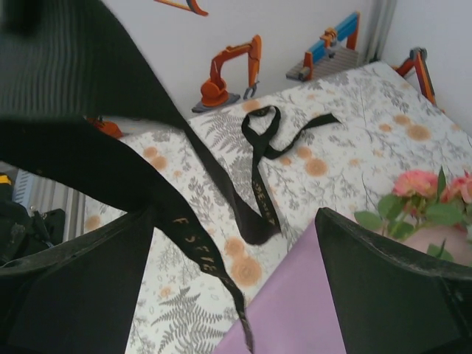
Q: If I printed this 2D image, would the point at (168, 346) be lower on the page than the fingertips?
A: Yes
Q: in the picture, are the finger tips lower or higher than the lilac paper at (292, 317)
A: Higher
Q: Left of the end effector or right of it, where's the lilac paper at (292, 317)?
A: Right
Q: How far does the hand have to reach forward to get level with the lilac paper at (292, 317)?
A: Around 1.2 cm
